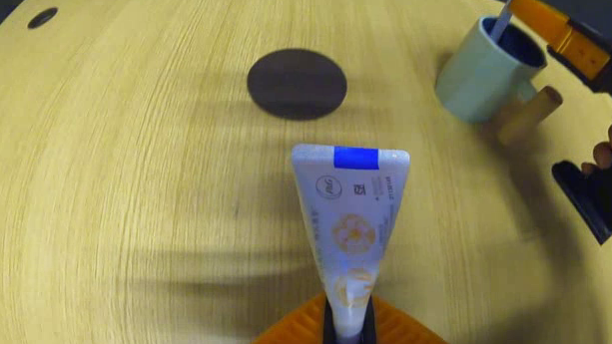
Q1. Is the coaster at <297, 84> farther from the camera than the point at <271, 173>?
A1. Yes

